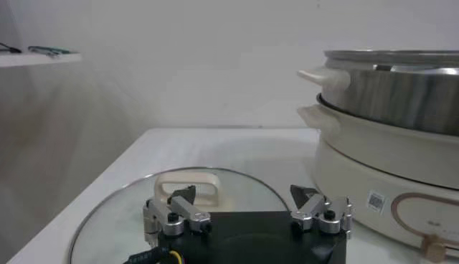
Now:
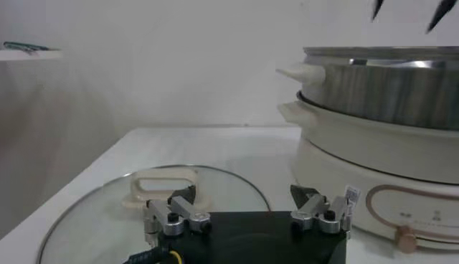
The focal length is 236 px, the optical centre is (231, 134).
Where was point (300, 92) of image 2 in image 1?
[320, 95]
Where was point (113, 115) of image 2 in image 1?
[129, 116]
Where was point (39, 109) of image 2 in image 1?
[57, 110]
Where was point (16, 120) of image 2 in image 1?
[35, 121]
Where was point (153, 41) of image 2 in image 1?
[169, 43]
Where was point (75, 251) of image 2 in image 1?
[102, 253]
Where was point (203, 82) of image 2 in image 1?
[217, 84]
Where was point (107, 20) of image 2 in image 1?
[124, 22]
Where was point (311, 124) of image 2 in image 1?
[332, 129]
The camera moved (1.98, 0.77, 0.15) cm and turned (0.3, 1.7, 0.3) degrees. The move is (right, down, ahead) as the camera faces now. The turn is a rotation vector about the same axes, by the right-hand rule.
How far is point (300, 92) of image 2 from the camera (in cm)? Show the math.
Same point in image 1: (320, 95)
Lens distortion: small
With the camera's turn undone = (320, 95) rotated by (-0.3, -1.7, -0.3) degrees = (312, 96)
Shift in x = 312 - 300 = 12 px
Pixels from centre = 312 - 231 = 81 px
Depth = (focal length × move right - pixels from centre × move ahead) / shift = (236 × 1.98 - 81 × 0.15) / 12 = (467.28 - 12.15) / 12 = 455.13 / 12 = 37.9 cm
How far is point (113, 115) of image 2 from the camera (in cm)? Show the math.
Same point in image 1: (129, 116)
Lens distortion: small
With the camera's turn undone = (129, 116) rotated by (-0.3, -1.7, -0.3) degrees = (121, 118)
Shift in x = 121 - 113 = 8 px, too small to triangulate
Depth by eye ≈ 68.1 cm
